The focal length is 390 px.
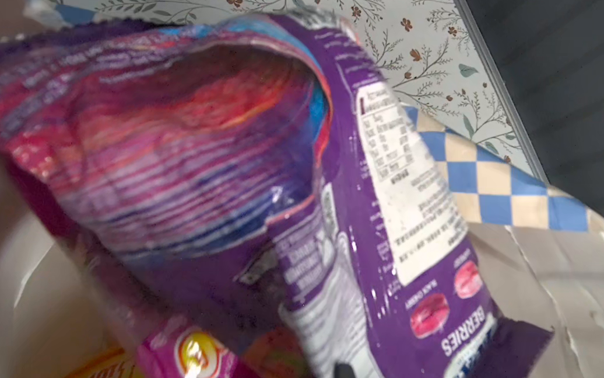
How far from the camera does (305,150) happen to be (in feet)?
0.299

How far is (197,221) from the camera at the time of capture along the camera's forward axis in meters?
0.085

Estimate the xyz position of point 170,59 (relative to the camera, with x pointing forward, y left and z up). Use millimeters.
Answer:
(91, 30, 28)

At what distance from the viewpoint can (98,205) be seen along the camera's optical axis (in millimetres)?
82

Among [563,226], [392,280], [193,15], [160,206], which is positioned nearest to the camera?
[160,206]

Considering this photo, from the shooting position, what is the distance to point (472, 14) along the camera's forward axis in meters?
0.588

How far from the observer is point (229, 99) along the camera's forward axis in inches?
3.56

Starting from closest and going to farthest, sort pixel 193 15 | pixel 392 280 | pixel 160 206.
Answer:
pixel 160 206 < pixel 392 280 < pixel 193 15

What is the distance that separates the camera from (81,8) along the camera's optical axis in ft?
1.125

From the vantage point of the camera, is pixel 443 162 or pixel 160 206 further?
pixel 443 162

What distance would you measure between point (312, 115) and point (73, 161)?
0.051m

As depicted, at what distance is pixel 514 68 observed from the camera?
552 millimetres

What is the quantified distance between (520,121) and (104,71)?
0.606 metres

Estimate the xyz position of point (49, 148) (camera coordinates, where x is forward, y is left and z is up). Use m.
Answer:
(0.078, 0.048, 0.008)

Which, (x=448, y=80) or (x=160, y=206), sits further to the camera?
(x=448, y=80)

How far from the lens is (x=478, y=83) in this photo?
1.600 feet

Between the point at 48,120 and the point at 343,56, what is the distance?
0.260 feet

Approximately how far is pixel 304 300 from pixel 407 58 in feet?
1.411

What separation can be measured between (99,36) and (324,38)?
0.062 meters

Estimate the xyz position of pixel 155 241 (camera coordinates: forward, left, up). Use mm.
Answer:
(86, 30, -10)

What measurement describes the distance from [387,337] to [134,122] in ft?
0.280

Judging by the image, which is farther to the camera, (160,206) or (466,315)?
(466,315)

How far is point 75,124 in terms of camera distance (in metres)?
0.079
